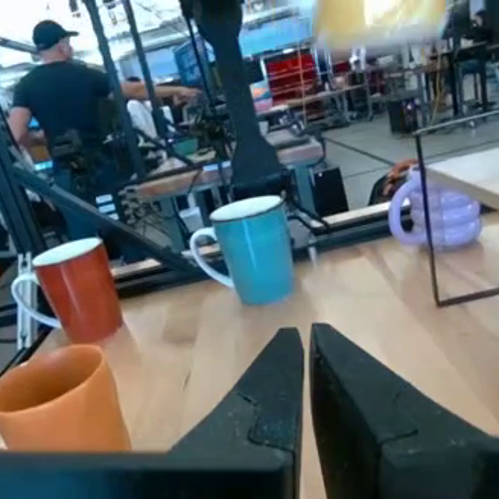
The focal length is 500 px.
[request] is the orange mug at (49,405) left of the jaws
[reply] Yep
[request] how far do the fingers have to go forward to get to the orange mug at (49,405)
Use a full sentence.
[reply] Only counting the approach direction, the orange mug at (49,405) is forward of the fingertip plane by 16.9 cm.
